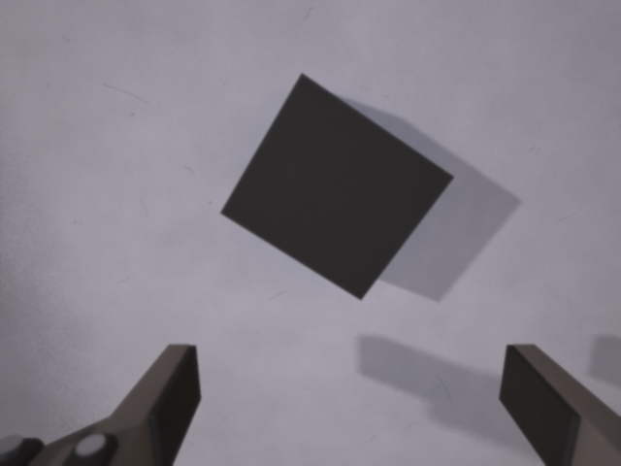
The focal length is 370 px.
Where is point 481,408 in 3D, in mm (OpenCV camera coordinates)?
(73, 75, 158)

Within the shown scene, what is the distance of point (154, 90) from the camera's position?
13.0cm

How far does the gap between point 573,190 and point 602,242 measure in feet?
0.076

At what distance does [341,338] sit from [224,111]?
0.324 ft

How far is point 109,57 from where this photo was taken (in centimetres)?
12.8

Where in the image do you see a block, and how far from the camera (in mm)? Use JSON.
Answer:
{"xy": [334, 188], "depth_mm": 110}

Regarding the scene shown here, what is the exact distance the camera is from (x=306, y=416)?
0.164 m

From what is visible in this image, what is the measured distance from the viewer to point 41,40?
0.419 feet

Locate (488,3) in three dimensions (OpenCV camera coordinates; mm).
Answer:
(57, -73, 118)

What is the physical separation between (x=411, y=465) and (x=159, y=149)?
0.172m

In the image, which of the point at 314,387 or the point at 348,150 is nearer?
the point at 348,150

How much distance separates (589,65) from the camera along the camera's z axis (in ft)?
0.397

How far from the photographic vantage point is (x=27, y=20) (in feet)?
0.414

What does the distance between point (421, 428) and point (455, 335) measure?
4.7 cm

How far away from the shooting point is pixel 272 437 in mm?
168

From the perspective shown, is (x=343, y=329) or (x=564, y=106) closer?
(x=564, y=106)

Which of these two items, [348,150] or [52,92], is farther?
[52,92]

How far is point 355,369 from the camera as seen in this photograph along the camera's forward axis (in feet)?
0.512
